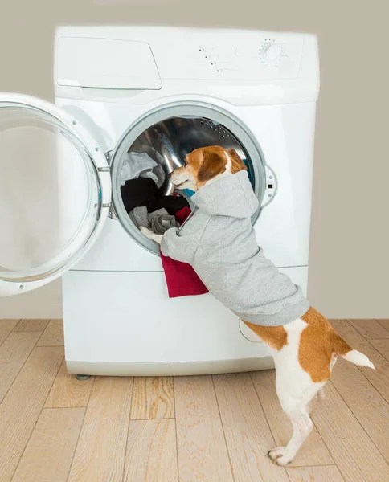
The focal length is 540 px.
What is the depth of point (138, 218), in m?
1.722
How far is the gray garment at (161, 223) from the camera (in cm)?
172.9
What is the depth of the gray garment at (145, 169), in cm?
174.0
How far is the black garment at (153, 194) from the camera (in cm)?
177.7
